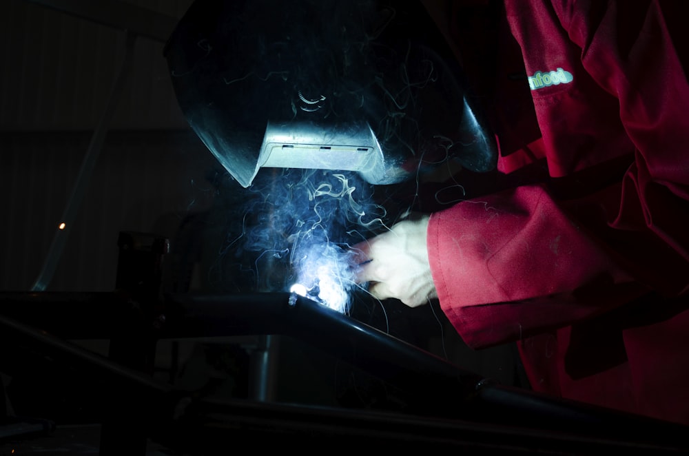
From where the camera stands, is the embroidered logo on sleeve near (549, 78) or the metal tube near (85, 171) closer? The nearer to the camera, of the embroidered logo on sleeve near (549, 78) and the metal tube near (85, 171), is the embroidered logo on sleeve.
